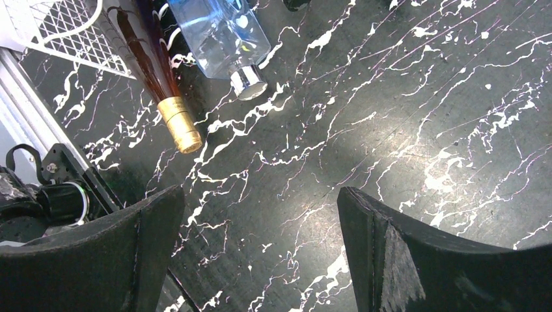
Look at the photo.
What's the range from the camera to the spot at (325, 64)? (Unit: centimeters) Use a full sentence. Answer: As far as I can tell, the spot at (325, 64) is 31.2cm from the camera.
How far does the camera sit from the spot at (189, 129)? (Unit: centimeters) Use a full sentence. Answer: The z-distance from the camera to the spot at (189, 129) is 32.3cm.
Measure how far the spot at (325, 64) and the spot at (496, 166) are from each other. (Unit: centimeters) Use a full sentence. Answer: The straight-line distance between the spot at (325, 64) and the spot at (496, 166) is 19.6cm.
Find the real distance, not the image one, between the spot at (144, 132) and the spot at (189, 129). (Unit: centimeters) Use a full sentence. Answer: The distance from the spot at (144, 132) to the spot at (189, 129) is 10.9cm.
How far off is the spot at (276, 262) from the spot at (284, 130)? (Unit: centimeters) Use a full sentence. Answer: The real-world distance between the spot at (284, 130) and the spot at (276, 262) is approximately 15.6cm.
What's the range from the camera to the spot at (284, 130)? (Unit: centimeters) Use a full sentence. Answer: In camera coordinates, the spot at (284, 130) has a depth of 32.7cm.
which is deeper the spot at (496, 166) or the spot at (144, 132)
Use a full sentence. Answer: As for the spot at (496, 166) and the spot at (144, 132), the farther away is the spot at (144, 132).
